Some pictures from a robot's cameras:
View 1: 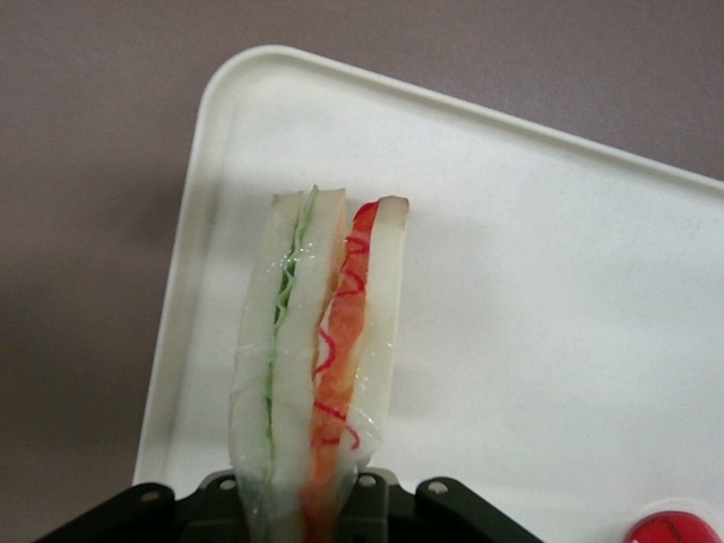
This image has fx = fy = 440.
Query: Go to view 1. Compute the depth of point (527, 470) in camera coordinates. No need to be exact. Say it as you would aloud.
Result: Two hundred thirty-eight millimetres
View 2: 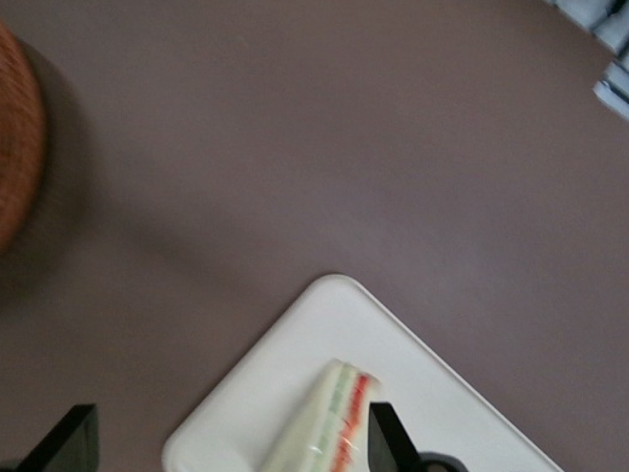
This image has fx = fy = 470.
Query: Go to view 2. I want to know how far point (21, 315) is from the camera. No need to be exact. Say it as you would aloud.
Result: Four hundred forty-two millimetres
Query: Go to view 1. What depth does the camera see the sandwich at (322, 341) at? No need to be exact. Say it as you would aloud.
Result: One hundred twenty-three millimetres
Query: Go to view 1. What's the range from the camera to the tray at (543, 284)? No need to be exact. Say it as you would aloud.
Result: Two hundred fifteen millimetres
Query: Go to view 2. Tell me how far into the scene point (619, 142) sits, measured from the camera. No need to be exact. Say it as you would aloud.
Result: Four hundred seventy-six millimetres
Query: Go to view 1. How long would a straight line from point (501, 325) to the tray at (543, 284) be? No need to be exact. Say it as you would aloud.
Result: Twenty-eight millimetres
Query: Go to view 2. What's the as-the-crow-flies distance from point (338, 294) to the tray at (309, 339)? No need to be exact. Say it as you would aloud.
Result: Fifty-two millimetres
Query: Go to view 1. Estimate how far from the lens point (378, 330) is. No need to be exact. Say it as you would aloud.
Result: One hundred thirty-two millimetres
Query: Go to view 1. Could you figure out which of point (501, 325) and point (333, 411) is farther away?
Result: Point (501, 325)
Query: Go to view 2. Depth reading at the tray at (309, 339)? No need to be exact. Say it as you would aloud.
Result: Four hundred fifty-eight millimetres
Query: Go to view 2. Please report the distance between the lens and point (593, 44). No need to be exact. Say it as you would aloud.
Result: Four hundred seventy-three millimetres
